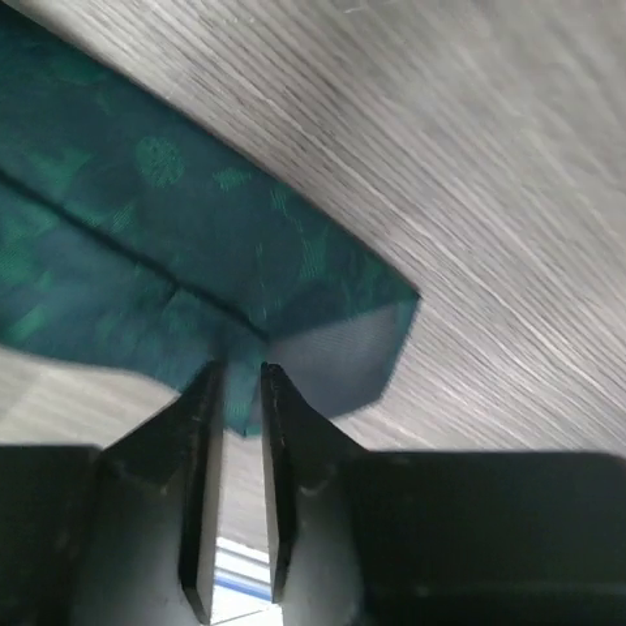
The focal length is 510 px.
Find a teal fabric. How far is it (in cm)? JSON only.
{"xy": [28, 202], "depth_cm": 11.1}
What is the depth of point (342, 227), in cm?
14.7
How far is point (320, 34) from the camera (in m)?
0.111
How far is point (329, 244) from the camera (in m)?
0.145
